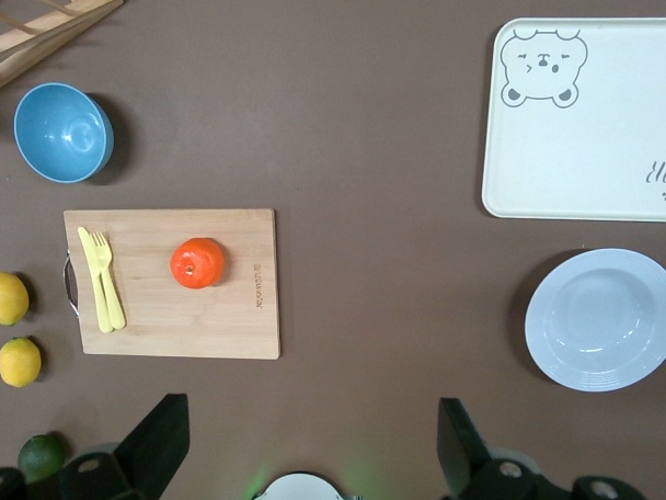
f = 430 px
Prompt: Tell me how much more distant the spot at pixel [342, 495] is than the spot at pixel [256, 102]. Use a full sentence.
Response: Taking the spot at pixel [256, 102] as the reference, the spot at pixel [342, 495] is farther away by 4.2 inches.

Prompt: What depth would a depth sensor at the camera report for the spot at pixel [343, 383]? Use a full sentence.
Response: The distance between the lens and the spot at pixel [343, 383] is 27.1 inches.

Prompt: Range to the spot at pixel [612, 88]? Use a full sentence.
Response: The spot at pixel [612, 88] lies at roughly 22.7 inches from the camera.

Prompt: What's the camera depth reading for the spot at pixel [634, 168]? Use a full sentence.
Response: From the viewpoint of this photo, the spot at pixel [634, 168] is 23.3 inches away.

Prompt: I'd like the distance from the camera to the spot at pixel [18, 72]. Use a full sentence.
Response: From the look of it, the spot at pixel [18, 72] is 24.8 inches from the camera.

